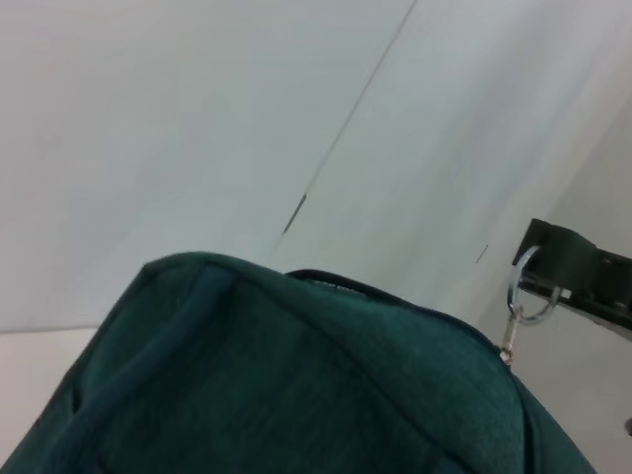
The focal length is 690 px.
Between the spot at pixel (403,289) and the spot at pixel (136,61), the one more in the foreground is the spot at pixel (136,61).
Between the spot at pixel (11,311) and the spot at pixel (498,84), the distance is 64.4 centimetres.
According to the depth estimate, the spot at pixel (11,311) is 46.3 centimetres from the camera.
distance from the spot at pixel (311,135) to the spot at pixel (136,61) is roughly 21.8 centimetres
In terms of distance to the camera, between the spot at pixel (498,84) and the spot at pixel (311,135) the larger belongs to the spot at pixel (498,84).
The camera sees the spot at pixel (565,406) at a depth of 150.4 centimetres.
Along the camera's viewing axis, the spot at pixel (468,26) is 72.3 centimetres out.
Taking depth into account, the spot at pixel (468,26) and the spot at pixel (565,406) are 104.8 centimetres apart.
